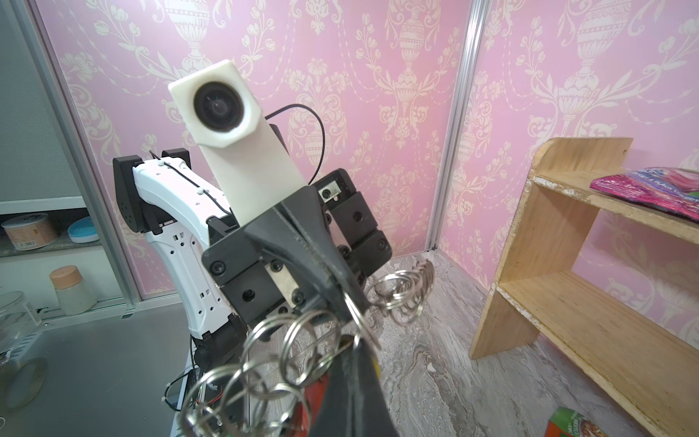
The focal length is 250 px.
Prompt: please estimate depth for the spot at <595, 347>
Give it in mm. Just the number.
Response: 374

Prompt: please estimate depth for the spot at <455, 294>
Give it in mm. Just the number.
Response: 775

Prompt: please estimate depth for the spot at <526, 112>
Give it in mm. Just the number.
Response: 649

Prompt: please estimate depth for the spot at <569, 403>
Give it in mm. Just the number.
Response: 510

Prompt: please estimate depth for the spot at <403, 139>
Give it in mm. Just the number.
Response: 824

